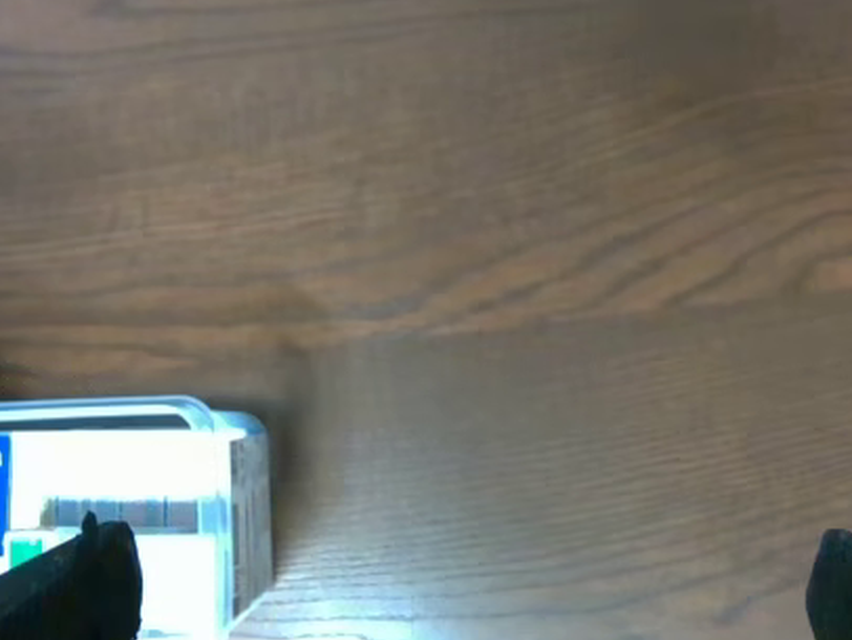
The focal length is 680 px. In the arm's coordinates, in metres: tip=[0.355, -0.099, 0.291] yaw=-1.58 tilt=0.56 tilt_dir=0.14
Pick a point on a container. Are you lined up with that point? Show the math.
Container: at (236, 481)
Where the gripper would land: (521, 460)
Offset right in the image: about -0.149 m
Offset up in the image: about -0.011 m
Image right, in the arm's axes = (cos(yaw), sin(yaw)) = (cos(-1.58), sin(-1.58)) = (-0.009, -1.000)
Image up, in the arm's axes = (-sin(yaw), cos(yaw)) = (1.000, -0.009)
Move = offset right * image right + offset up * image up = -0.149 * (-0.009, -1.000) + (-0.011) * (1.000, -0.009) = (-0.010, 0.149) m
Target = tip + move = (0.355, -0.099) + (-0.010, 0.149) = (0.345, 0.050) m
Distance to move = sqrt((-0.010)^2 + 0.149^2) = 0.149 m
Lined up (within 0.02 m)? 0.149 >= 0.02, so no
